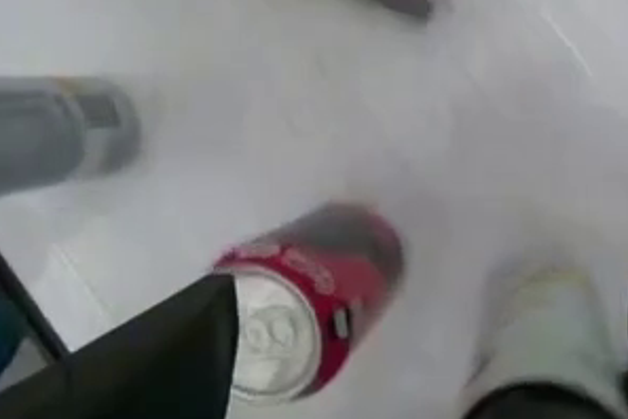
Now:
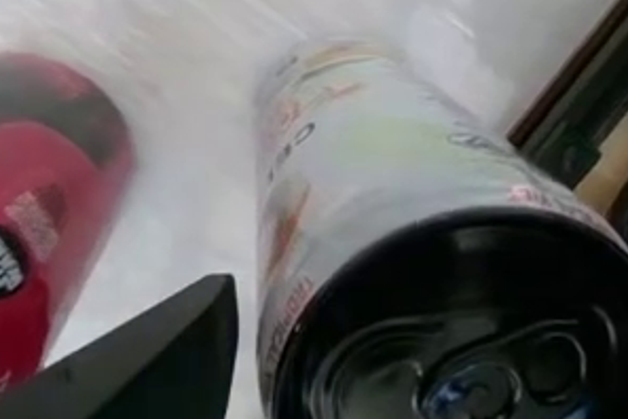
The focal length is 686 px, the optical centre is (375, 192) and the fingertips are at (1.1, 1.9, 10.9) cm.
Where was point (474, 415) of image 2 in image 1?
out of view
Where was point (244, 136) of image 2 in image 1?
[473, 296]
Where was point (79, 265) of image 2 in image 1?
[363, 338]
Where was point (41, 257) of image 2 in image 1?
[354, 327]
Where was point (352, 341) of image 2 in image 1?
out of view
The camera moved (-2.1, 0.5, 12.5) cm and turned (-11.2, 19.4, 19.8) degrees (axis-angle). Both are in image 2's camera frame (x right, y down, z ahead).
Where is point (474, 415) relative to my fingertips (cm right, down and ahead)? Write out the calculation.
Same point in image 1: out of view, so can't triangulate
Depth ≈ 9.8 cm
Right of the camera = (x - centre x) × depth / focal length = (474 - 375) × 9.8 / 686 = 1.4 cm
Down from the camera = (y - centre y) × depth / focal length = (415 - 192) × 9.8 / 686 = 3.2 cm
From the fingertips = (right, down, depth) - fingertips = (1.4, 3.2, 9.8) - (1.1, 1.9, 10.9) = (0.3, 1.3, -1.1) cm
Between the fingers? yes
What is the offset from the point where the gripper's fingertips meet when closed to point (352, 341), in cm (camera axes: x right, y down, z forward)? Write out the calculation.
Same point in image 1: out of view, so can't triangulate
Depth ≈ 9.2 cm
Right of the camera = (x - centre x) × depth / focal length = (352 - 375) × 9.2 / 686 = -0.3 cm
Down from the camera = (y - centre y) × depth / focal length = (341 - 192) × 9.2 / 686 = 2.0 cm
From the fingertips = (right, down, depth) - fingertips = (-0.3, 2.0, 9.2) - (1.1, 1.9, 10.9) = (-1.4, 0.1, -1.7) cm
Between the fingers? yes
